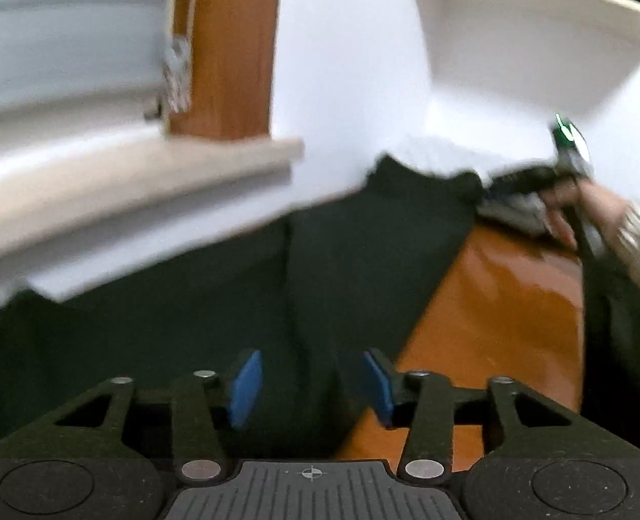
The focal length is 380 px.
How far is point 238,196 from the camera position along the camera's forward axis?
0.465m

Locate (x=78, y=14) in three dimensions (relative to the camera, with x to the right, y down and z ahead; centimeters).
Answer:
(-24.0, -24.5, 25.9)

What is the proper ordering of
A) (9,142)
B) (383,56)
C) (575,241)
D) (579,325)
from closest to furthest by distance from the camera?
(9,142)
(579,325)
(575,241)
(383,56)

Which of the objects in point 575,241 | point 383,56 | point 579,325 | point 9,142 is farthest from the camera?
point 383,56

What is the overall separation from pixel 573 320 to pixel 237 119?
44.5 centimetres

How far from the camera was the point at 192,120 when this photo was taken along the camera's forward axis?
1.351 ft

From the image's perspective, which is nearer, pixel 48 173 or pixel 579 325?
pixel 48 173

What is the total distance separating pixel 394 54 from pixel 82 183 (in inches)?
24.62

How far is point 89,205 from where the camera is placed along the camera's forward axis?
264 mm

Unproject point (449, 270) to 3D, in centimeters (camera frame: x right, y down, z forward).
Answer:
(15.3, 1.2, 43.0)

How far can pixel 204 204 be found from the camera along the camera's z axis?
423mm

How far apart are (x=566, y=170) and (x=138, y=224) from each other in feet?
1.738

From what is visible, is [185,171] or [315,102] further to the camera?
[315,102]

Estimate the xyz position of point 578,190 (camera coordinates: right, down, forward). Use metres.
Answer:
(0.348, -0.094, 0.419)

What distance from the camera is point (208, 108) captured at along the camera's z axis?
1.297 feet

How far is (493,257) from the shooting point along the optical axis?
0.476 m

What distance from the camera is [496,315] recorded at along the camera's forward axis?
0.356m

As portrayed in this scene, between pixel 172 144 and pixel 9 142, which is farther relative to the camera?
pixel 172 144

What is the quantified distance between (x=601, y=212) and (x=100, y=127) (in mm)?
623

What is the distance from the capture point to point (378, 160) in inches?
28.51

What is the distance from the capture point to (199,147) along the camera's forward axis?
38.0cm

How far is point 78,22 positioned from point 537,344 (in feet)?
1.824

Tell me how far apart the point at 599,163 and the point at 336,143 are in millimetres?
627
